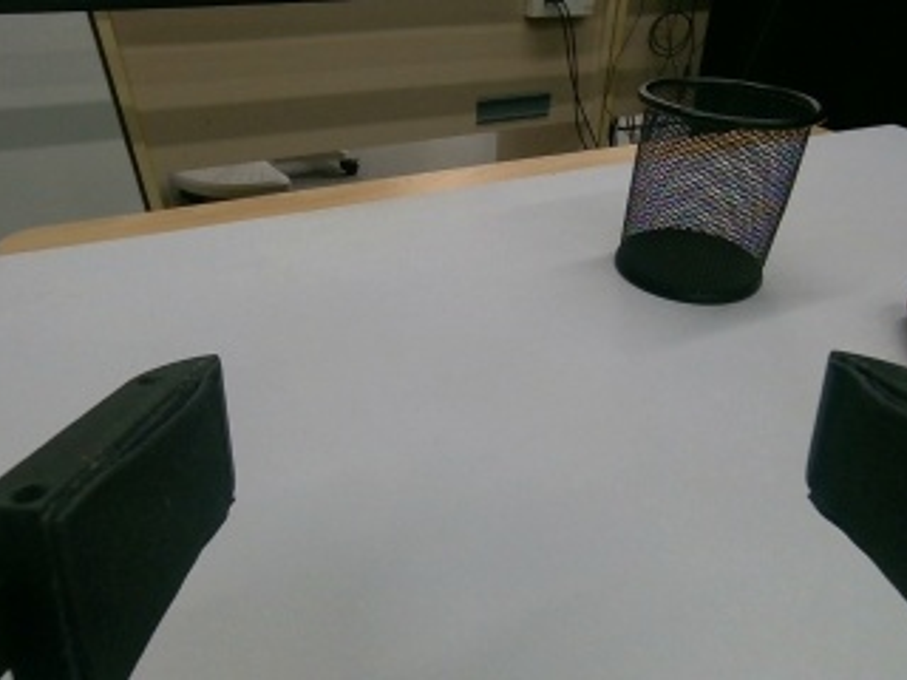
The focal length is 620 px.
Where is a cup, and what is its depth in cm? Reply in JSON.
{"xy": [715, 188], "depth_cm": 29.9}
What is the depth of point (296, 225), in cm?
41.3
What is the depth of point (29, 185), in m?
1.230
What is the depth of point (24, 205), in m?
1.244
